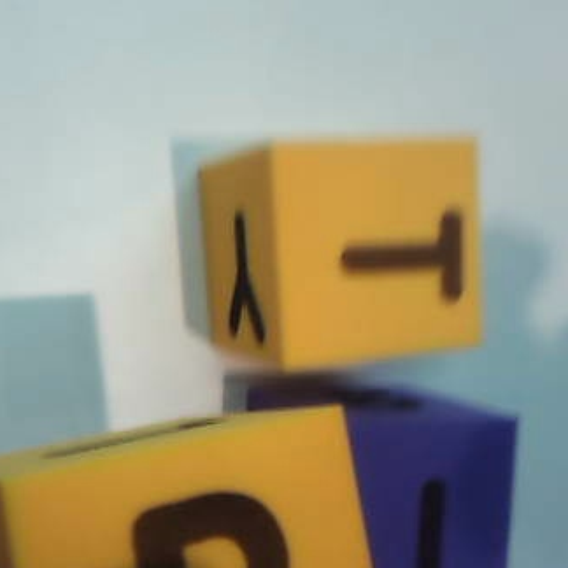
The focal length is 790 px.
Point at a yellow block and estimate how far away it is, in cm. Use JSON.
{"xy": [356, 234], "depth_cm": 17.1}
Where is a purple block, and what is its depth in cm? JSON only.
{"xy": [435, 458], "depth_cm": 18.4}
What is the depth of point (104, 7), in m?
0.20
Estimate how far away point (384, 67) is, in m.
0.22
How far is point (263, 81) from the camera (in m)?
0.21
